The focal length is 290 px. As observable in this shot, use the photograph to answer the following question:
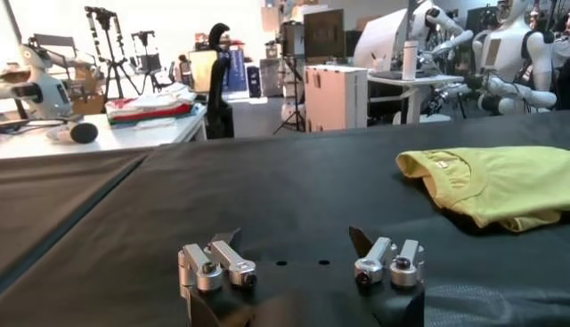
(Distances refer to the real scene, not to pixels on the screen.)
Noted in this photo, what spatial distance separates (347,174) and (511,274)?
267 millimetres

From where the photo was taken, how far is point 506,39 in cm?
184.3

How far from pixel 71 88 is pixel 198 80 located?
4286 mm

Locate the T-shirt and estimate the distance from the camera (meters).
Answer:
(494, 183), 0.367 meters

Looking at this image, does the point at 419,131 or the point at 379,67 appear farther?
the point at 379,67

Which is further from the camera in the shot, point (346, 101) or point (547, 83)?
point (547, 83)

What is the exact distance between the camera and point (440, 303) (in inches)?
9.39

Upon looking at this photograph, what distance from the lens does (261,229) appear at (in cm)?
36.4

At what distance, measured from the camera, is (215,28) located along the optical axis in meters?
1.827

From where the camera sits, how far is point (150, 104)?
3.312 feet

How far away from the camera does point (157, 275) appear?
0.293 metres

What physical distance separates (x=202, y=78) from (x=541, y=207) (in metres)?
8.294

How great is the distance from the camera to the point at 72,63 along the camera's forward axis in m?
4.152

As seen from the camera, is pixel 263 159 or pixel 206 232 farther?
pixel 263 159

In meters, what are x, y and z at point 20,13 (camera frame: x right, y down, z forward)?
(-3.561, -2.029, 3.924)

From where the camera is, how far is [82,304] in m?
0.263

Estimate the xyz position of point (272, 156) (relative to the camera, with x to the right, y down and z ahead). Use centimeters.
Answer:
(-2.5, -1.5, 60.3)

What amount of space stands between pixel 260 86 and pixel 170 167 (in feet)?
20.828
